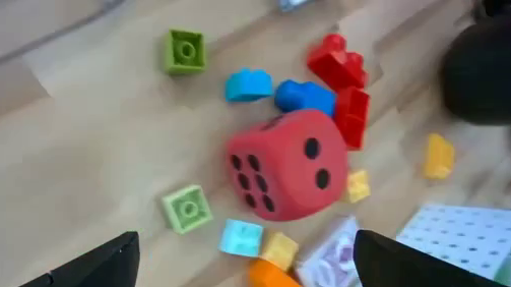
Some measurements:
Question: Determine the length of the red block seen at (335, 64).
Answer: ~6.6 cm

Question: From the camera's point of view, which is nearer: the red soft die seen at (285, 156) or the white perforated tray seen at (485, 239)?
Answer: The red soft die

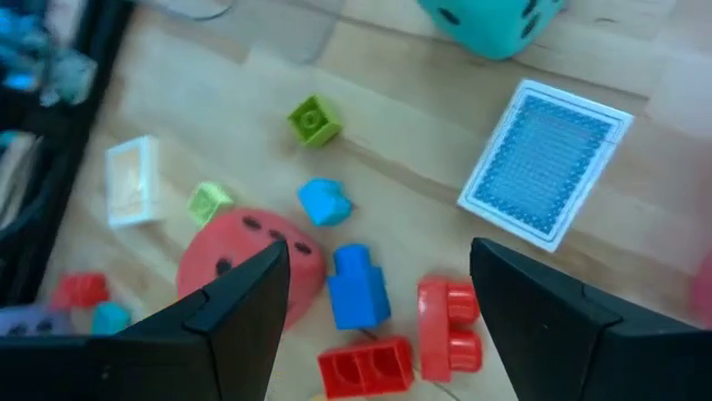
Question: Determine the length of the blue block seen at (357, 284).
Answer: ~6.0 cm

